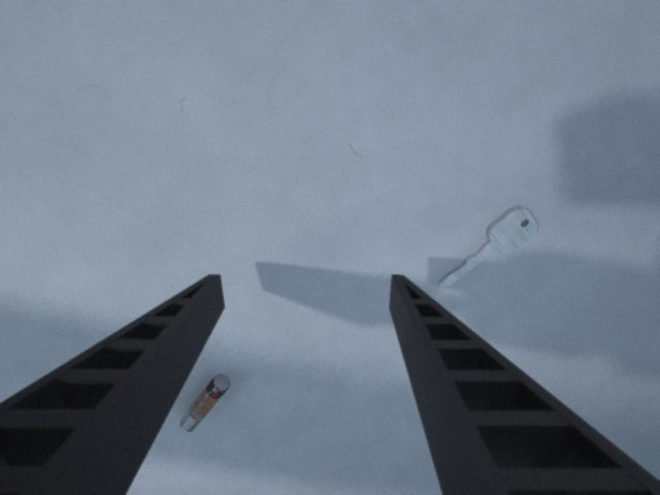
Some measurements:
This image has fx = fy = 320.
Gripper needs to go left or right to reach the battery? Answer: Left.
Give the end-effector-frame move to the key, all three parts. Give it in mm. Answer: 90 millimetres to the right, 12 millimetres up and 30 millimetres forward.
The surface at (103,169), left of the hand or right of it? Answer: Left.
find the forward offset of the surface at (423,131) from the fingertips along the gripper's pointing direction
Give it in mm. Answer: 19 millimetres.
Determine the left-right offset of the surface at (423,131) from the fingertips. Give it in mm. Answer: 46 millimetres to the right.
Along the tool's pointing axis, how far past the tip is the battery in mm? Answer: 20 millimetres.
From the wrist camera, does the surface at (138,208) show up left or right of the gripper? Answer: Left.
